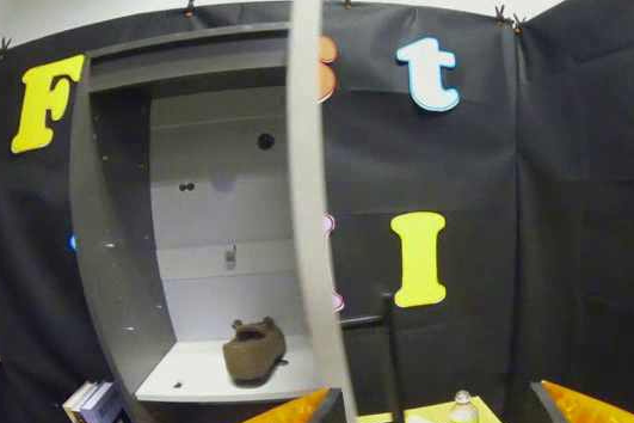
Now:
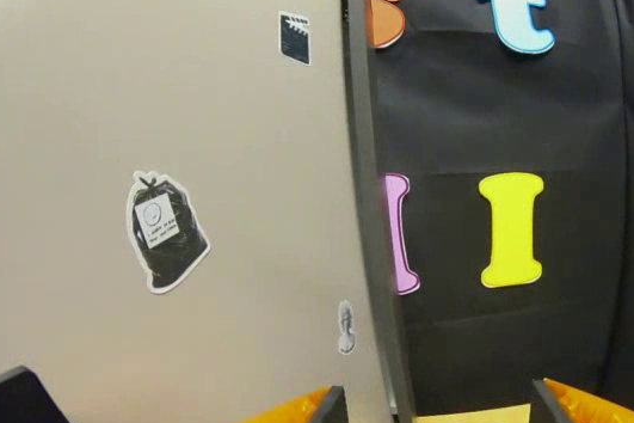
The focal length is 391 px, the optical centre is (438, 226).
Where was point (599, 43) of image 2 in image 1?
[499, 99]
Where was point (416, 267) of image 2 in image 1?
[340, 291]
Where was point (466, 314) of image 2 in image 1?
[382, 331]
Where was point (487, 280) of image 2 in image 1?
[400, 301]
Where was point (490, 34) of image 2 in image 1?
[404, 93]
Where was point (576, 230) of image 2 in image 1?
[474, 258]
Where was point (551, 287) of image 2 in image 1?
[454, 306]
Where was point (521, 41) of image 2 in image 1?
[430, 99]
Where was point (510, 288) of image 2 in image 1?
[419, 307]
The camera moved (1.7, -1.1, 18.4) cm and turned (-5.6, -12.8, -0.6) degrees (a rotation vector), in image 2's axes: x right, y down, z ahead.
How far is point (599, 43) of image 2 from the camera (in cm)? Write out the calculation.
Same point in image 1: (499, 99)
Lens distortion: too large to triangulate
Depth by eye ≈ 88.9 cm
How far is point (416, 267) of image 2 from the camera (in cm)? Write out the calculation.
Same point in image 1: (340, 291)
Lens distortion: too large to triangulate
Depth by eye ≈ 89.1 cm
